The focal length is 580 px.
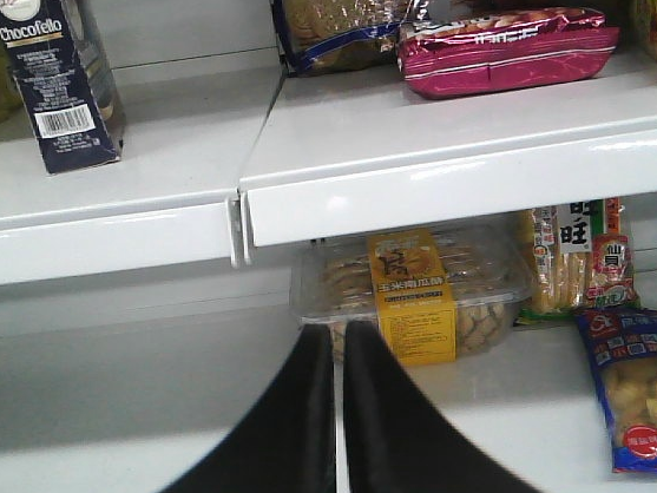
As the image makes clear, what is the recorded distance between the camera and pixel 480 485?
6.6 centimetres

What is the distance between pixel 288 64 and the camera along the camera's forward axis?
0.54m

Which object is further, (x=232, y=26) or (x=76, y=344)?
(x=76, y=344)

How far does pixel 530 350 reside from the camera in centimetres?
59.2

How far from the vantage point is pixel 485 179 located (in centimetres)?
27.2

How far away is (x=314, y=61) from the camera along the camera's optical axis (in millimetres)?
493

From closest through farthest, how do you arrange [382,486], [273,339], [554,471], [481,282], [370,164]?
[382,486] → [370,164] → [554,471] → [481,282] → [273,339]

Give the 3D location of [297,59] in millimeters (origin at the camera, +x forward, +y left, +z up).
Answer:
(502, 27, 163)

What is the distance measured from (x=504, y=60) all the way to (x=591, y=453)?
0.33 m

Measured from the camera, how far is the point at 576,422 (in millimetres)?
507

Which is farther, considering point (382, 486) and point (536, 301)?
point (536, 301)

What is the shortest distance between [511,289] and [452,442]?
49.4cm

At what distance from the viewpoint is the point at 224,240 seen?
298 mm

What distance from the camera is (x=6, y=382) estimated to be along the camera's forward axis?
2.230ft

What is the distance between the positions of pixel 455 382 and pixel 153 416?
0.30m

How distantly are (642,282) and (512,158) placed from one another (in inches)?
18.98

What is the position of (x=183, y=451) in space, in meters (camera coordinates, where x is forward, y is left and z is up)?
(0.550, 0.133, -0.188)

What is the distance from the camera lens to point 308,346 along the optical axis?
0.10m

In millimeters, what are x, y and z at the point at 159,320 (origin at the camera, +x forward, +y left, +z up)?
(740, 211, -92)

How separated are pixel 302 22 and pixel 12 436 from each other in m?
0.49

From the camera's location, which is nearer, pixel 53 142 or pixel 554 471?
pixel 53 142

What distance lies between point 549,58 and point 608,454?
12.65 inches

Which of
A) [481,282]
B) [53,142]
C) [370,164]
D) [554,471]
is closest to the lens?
[370,164]
